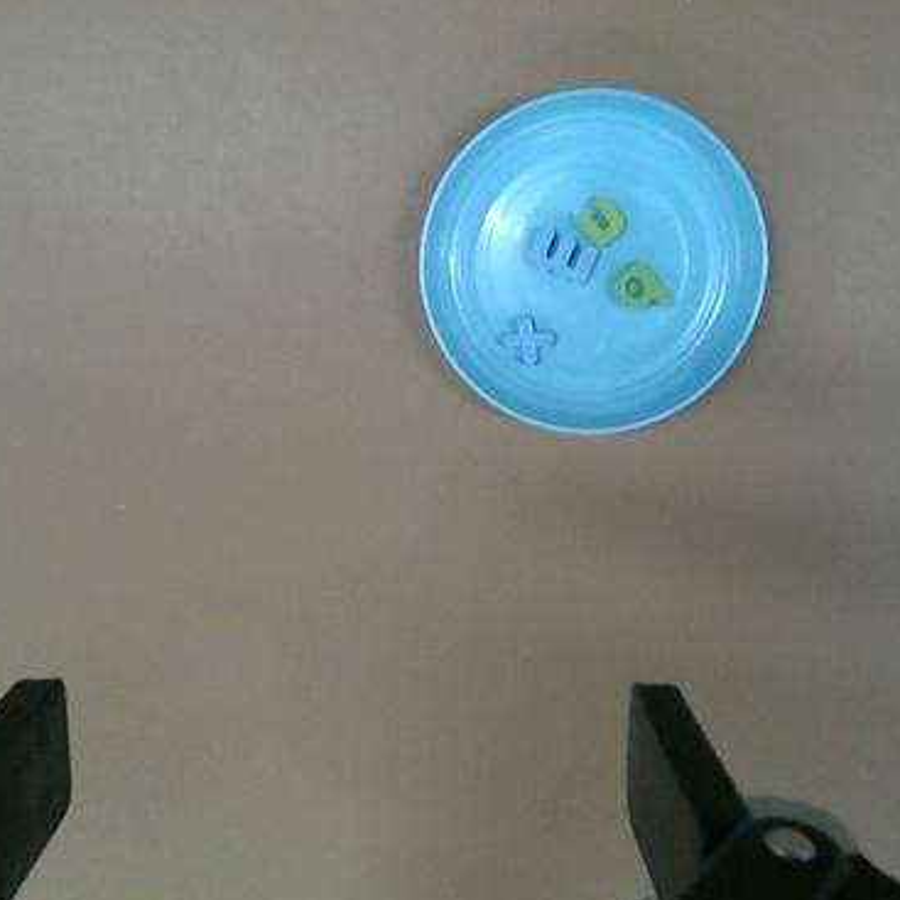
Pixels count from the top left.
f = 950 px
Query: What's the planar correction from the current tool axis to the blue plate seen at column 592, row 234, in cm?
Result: right 11.9 cm and up 11.2 cm
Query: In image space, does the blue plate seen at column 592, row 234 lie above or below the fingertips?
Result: above
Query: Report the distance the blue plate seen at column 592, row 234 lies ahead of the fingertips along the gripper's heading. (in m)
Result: about 0.412 m
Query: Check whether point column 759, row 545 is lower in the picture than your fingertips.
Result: no
